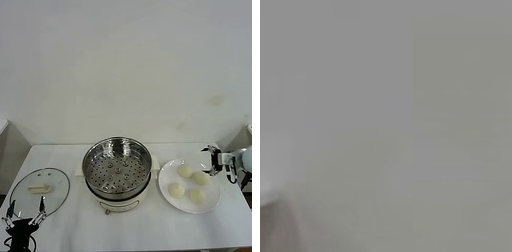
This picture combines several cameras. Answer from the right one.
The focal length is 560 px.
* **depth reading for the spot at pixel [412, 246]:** 69.5 cm.
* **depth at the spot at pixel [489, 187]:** 67.1 cm.
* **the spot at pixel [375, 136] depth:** 70.8 cm.
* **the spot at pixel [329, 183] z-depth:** 72.4 cm.
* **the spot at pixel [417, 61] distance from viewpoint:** 69.5 cm.
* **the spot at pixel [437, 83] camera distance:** 68.9 cm.
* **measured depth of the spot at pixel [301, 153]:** 73.4 cm.
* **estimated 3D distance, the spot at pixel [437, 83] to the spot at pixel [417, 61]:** 3.7 cm.
